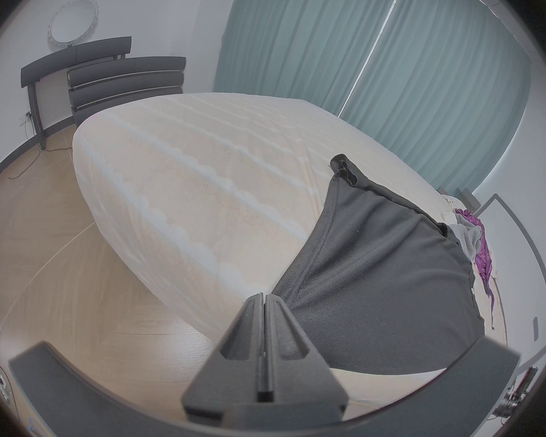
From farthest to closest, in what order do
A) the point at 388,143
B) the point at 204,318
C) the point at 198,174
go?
the point at 388,143, the point at 198,174, the point at 204,318

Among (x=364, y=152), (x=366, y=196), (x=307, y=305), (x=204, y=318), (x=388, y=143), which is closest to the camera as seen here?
(x=307, y=305)

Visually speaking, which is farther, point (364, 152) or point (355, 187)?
point (364, 152)

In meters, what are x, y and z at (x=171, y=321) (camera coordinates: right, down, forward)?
(-0.291, 0.301, 0.361)

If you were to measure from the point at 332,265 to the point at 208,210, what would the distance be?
12.5 centimetres

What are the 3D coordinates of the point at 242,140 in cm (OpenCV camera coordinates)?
(-5.0, -12.8, 24.4)

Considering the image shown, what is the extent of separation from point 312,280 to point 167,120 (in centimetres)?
32.7

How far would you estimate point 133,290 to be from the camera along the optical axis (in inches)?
14.25

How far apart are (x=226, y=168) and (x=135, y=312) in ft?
1.658

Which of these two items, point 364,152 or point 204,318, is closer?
point 204,318

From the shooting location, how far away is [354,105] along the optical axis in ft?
3.985

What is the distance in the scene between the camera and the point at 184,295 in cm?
13.7

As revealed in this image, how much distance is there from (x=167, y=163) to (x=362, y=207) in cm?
26.2

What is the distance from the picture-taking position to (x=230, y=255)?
124mm

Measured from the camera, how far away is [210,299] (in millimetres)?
122

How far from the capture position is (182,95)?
0.342m

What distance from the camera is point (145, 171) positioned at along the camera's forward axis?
0.142m

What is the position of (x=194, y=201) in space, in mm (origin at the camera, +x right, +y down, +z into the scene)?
(-75, -16, 142)

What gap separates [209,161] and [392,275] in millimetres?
260

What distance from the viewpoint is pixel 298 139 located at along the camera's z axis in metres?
0.334

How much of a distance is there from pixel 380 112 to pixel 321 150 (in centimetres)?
144.3

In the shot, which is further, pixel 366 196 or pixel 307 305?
pixel 366 196

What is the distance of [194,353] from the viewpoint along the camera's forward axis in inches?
13.02
